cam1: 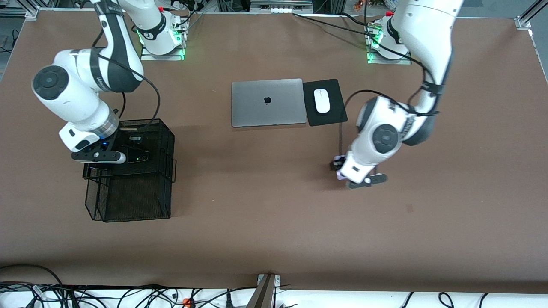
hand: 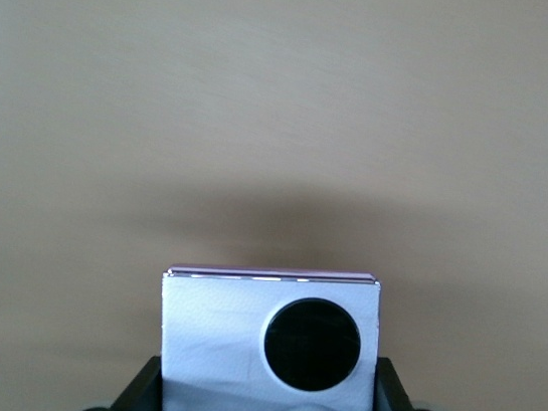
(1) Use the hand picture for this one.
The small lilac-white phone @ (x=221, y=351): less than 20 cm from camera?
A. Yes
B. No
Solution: A.
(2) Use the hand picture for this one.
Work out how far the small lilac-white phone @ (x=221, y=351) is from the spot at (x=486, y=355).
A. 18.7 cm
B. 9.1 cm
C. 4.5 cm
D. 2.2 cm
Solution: A.
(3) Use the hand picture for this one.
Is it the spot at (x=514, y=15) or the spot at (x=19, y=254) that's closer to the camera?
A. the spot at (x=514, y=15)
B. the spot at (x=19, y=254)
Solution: A.
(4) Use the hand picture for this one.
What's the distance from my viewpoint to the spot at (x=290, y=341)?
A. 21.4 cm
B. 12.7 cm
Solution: B.
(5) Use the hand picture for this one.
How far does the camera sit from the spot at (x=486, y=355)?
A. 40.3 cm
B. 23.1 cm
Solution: B.
